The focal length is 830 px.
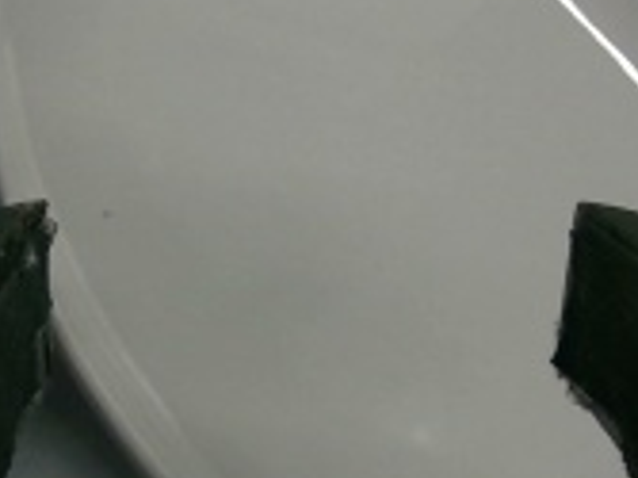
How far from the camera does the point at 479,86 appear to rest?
209mm

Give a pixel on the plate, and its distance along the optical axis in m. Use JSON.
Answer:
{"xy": [349, 177], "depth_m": 0.172}

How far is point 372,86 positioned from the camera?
188mm

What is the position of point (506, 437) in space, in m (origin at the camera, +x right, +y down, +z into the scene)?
(0.036, 0.038, 0.167)

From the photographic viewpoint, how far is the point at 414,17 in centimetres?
20.7

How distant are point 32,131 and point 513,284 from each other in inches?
4.23

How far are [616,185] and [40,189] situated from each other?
155 millimetres

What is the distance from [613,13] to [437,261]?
12.1 cm

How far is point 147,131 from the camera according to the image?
0.148 m

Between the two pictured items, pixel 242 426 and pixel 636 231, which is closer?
pixel 636 231

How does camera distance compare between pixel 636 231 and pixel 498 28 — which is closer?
pixel 636 231

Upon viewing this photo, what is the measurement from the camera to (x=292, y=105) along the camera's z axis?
0.562 feet

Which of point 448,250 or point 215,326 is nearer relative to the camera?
point 215,326

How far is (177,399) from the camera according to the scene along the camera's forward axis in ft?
0.430

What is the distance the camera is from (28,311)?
8.2cm

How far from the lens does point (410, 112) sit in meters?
0.191

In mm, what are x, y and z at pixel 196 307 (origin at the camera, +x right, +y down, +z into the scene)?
(-21, 11, 139)

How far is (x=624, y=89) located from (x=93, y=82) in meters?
0.165
